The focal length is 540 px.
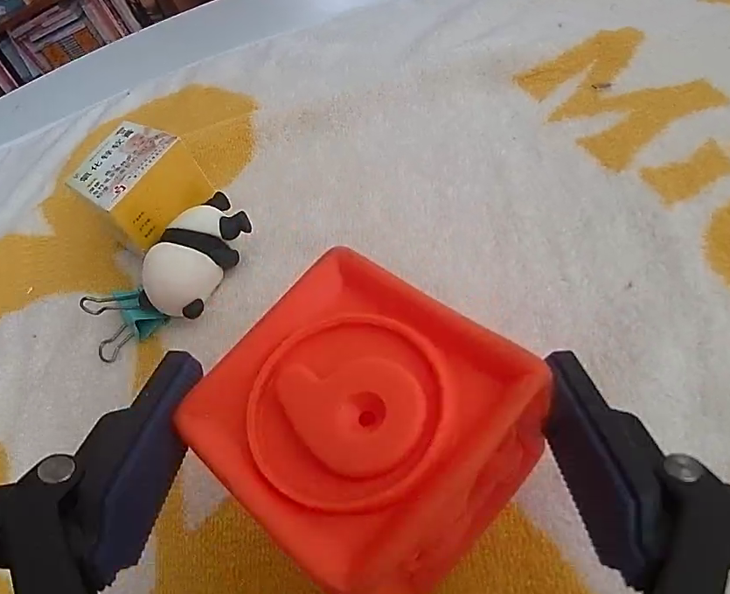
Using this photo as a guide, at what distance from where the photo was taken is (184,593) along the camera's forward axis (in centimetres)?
14.6

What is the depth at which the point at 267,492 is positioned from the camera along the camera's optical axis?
89 mm

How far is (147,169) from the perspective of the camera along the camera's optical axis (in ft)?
0.659

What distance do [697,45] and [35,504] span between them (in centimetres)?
29.7

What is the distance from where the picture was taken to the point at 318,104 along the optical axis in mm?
262

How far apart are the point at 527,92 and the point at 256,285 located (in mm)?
146

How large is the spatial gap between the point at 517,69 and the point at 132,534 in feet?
0.792

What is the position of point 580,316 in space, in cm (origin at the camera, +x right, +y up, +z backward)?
(6.8, -0.8, -16.0)

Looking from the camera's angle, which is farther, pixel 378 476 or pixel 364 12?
pixel 364 12

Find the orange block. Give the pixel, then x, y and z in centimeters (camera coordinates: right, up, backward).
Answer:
[379, 443], at (0.2, -2.5, -8.8)

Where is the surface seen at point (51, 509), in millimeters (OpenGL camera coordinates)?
(-47, -34, -67)

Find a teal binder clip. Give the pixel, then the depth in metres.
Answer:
(149, 317), 0.207 metres

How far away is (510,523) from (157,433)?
0.094m

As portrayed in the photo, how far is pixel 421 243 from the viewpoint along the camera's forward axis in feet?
0.641

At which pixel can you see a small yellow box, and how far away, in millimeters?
(139, 181), 199 millimeters

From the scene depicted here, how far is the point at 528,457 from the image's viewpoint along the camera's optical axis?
0.106 meters

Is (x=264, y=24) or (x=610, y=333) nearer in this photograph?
(x=610, y=333)

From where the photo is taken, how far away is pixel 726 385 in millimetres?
131

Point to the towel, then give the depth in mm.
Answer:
(467, 164), 209 mm

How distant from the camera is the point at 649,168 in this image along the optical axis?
0.180 metres

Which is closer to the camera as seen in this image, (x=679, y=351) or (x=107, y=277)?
(x=679, y=351)
